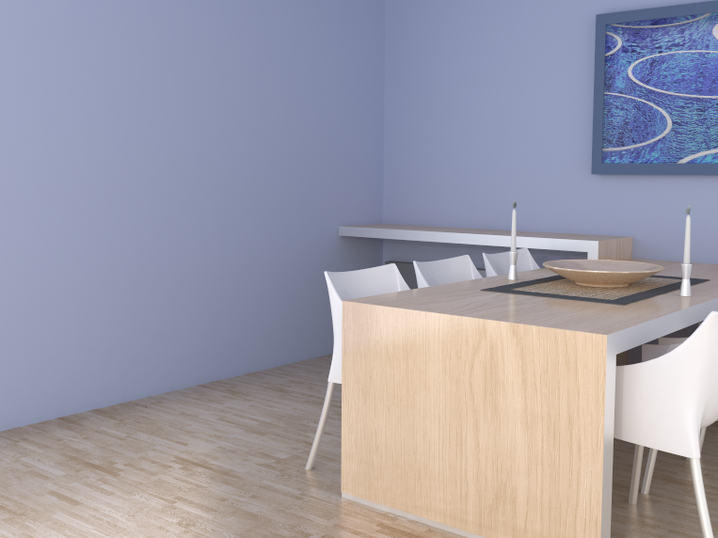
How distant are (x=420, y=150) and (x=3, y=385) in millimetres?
2953

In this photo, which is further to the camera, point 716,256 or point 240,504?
point 716,256

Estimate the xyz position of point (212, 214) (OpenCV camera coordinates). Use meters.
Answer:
(-0.81, -0.30, 4.68)

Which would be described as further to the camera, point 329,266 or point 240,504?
point 329,266

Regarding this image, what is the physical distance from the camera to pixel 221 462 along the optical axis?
344 cm

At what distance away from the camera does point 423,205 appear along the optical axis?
560 centimetres

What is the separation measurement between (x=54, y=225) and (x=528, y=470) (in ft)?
8.38

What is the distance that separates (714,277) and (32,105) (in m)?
3.20

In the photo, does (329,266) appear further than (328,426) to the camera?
Yes

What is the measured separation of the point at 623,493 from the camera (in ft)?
10.1

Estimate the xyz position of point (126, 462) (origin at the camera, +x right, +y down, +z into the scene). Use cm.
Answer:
(-93, 78, 345)

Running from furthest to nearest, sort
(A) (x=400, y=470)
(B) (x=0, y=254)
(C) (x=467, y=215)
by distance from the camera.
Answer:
1. (C) (x=467, y=215)
2. (B) (x=0, y=254)
3. (A) (x=400, y=470)

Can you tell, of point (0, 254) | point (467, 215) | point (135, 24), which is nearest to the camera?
point (0, 254)

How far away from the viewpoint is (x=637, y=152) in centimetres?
453

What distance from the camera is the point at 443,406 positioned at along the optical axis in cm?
272

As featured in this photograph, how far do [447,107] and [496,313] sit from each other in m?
2.96

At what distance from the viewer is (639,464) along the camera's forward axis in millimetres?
2920

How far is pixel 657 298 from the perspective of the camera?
306cm

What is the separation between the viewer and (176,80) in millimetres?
4431

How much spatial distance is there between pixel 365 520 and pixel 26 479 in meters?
1.35

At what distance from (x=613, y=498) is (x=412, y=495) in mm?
765

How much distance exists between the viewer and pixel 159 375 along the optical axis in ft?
14.8

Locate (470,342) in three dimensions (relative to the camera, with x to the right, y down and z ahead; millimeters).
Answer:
(353, 234, 2638)
